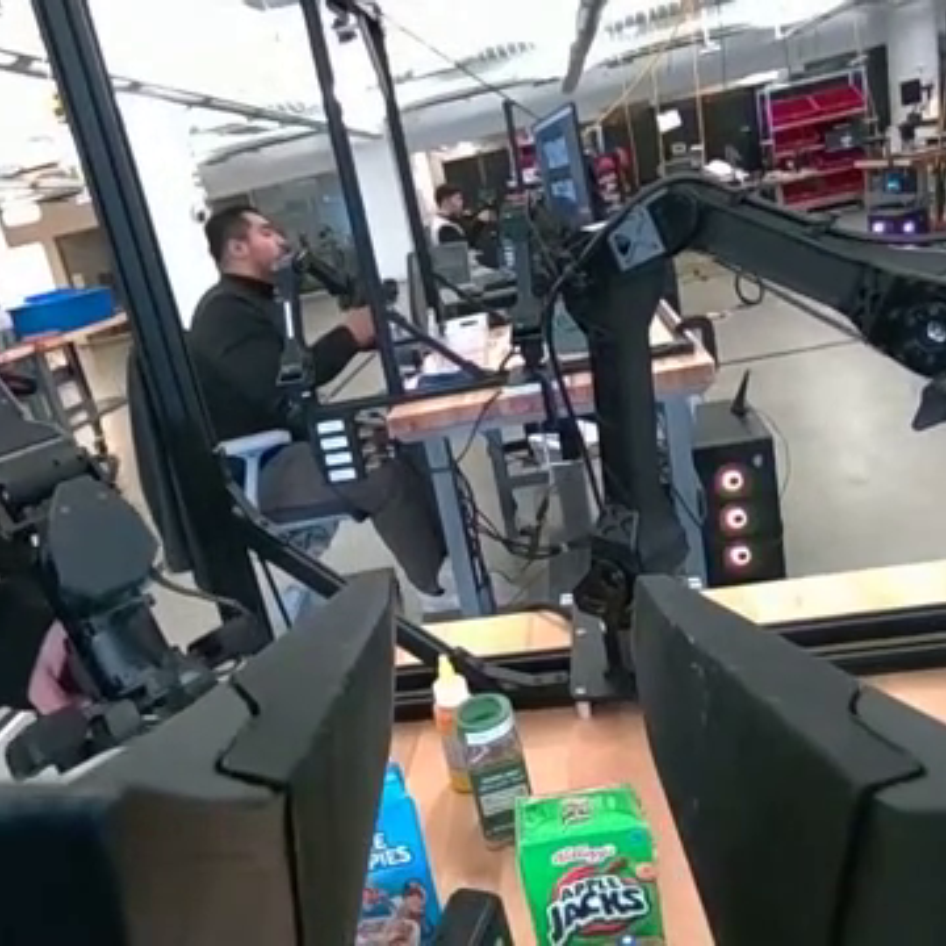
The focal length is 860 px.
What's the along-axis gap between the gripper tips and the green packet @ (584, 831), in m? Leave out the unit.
0.275
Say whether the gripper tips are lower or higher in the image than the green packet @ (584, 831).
higher
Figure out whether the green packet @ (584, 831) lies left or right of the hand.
right
